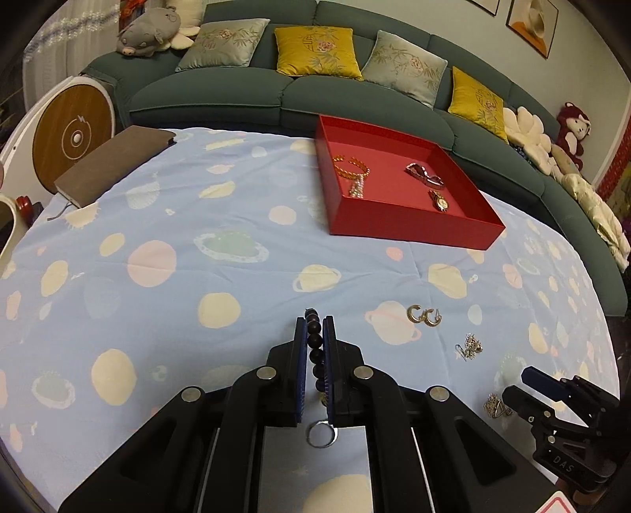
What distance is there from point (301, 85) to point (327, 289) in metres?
0.902

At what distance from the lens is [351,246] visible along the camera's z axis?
248 millimetres

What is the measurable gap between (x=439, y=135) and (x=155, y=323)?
1.051m

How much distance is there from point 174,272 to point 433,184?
1.283ft

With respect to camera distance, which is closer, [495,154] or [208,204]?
[208,204]

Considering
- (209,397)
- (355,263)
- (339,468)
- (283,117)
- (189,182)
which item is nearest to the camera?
(209,397)

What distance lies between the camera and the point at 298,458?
12.3cm

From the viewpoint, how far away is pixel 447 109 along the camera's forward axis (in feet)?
3.417

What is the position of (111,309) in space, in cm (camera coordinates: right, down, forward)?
(-17.8, 3.9, 15.3)

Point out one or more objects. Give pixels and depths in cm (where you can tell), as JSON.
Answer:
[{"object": "blue planet-print cloth", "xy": [178, 256], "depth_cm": 20.0}, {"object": "gold bracelet", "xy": [351, 165]}, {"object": "silver ring", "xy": [322, 433]}, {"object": "brown notebook", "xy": [113, 165]}, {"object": "red tray", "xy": [414, 226], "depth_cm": 24.8}, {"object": "watch", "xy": [424, 176], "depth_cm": 36.7}]

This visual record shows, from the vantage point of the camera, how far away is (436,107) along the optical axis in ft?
3.396

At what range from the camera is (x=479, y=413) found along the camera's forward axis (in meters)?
0.154

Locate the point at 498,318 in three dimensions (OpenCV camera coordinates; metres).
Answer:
(0.212, 0.062, 0.223)

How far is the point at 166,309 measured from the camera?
168 mm

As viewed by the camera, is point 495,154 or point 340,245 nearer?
point 340,245

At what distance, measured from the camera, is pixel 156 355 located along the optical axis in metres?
0.144

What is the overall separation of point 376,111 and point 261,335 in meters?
0.893

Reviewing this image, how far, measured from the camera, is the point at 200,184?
0.266 metres
